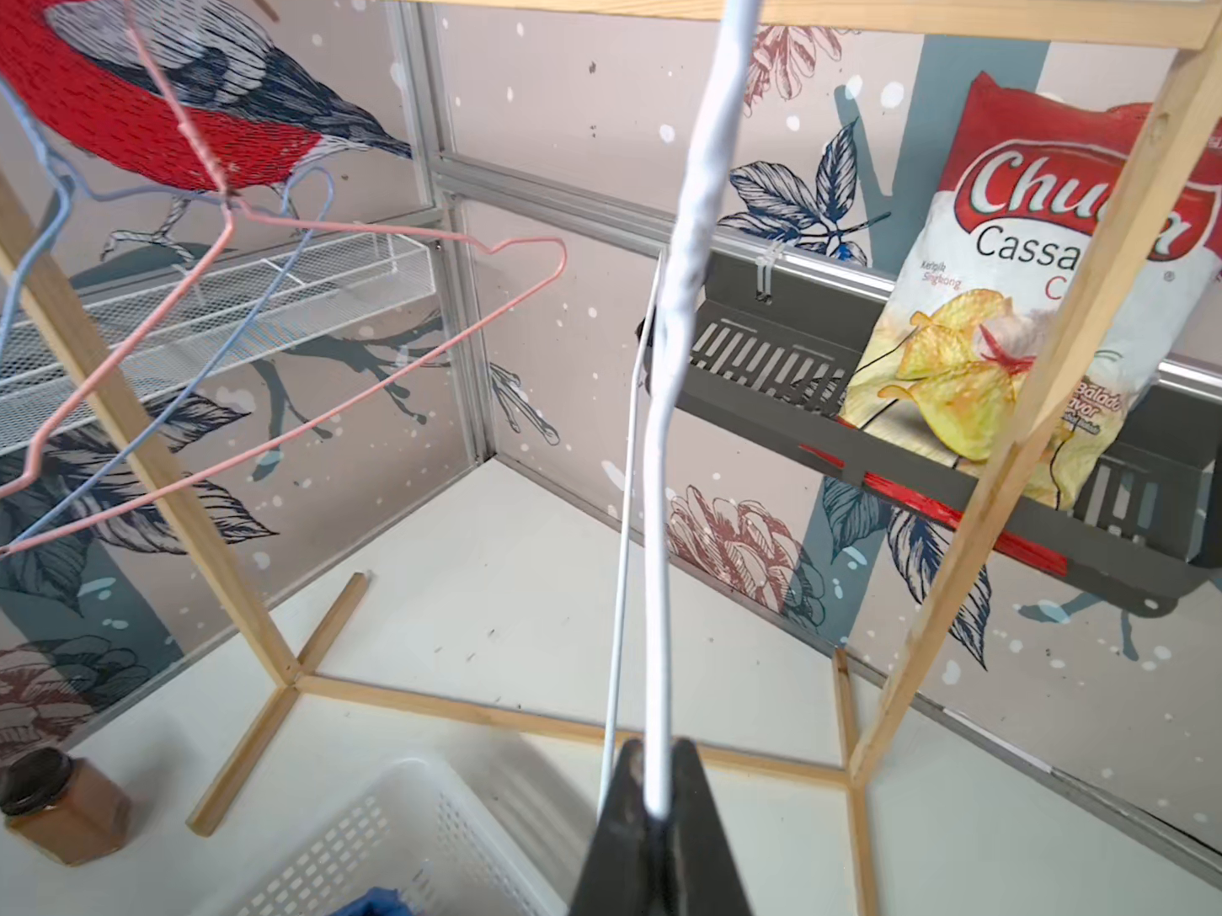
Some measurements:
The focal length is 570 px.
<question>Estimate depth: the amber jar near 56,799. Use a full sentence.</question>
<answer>From the viewpoint of this photo, the amber jar near 56,799 is 44.5 cm away.</answer>
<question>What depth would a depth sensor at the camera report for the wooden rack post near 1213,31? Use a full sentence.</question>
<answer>The depth at the wooden rack post near 1213,31 is 19.6 cm.</answer>
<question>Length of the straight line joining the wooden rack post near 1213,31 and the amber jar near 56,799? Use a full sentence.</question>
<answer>Going straight from the wooden rack post near 1213,31 to the amber jar near 56,799 covers 81.1 cm.</answer>
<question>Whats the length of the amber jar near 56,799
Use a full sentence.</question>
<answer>Measured along its longest side, the amber jar near 56,799 is about 10.8 cm.</answer>
